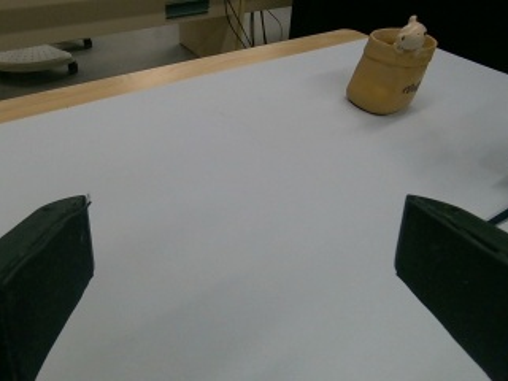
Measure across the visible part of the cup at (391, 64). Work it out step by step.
Real span ~ 7.3 cm
Opposite edges: (363, 52), (423, 78)
Apparent span = sqrt((423 - 363)**2 + (78 - 52)**2) = 65 px
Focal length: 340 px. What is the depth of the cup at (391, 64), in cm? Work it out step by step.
Depth = focal length * real span / apparent span = 340 * 7.3 / 65 = 38.2 cm
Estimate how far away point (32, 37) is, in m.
1.24
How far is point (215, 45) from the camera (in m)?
1.80
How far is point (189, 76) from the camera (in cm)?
50.2
